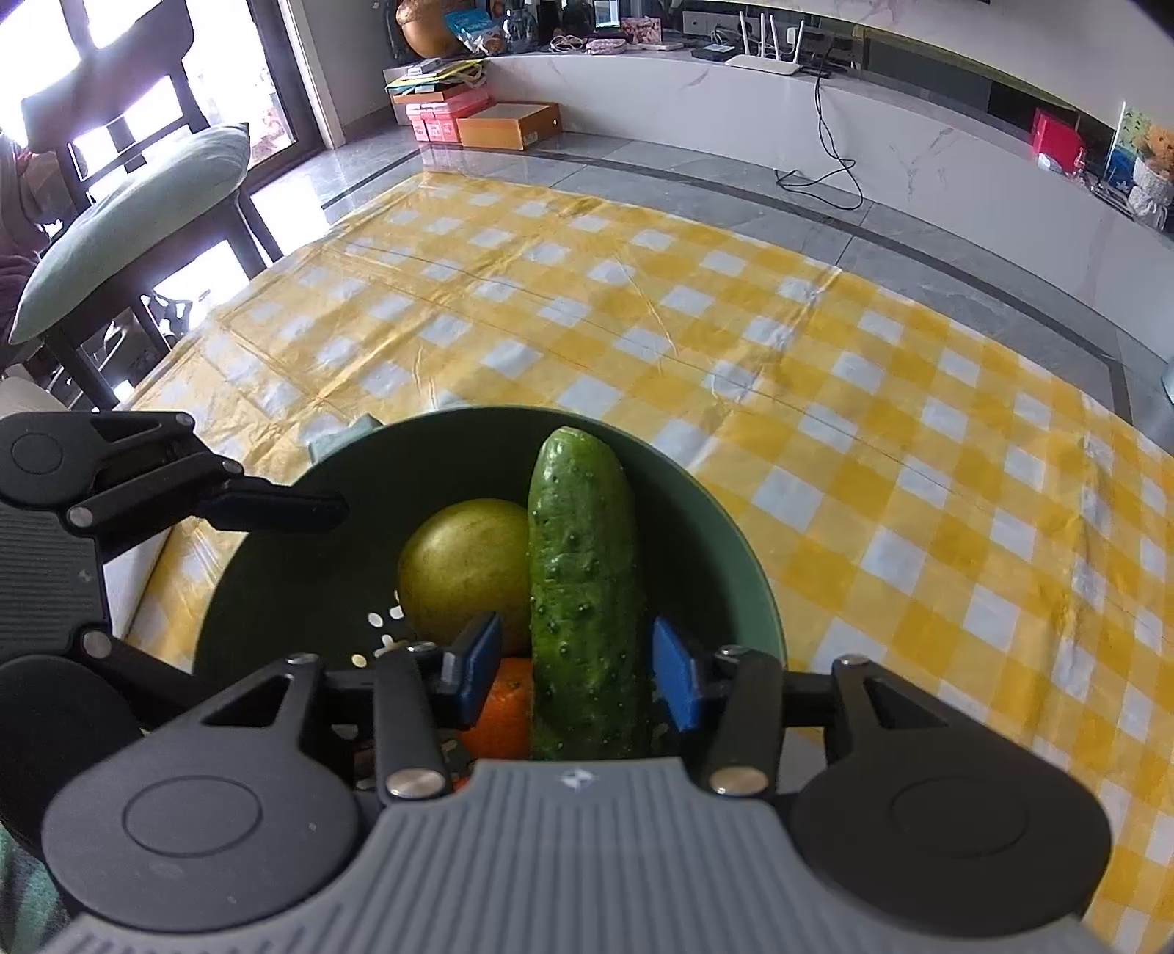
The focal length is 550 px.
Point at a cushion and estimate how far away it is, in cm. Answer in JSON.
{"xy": [173, 190], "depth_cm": 53.4}
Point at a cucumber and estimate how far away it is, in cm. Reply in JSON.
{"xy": [593, 693], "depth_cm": 15.4}
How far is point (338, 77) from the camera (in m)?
1.781
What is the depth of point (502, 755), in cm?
17.5
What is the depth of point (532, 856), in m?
0.043
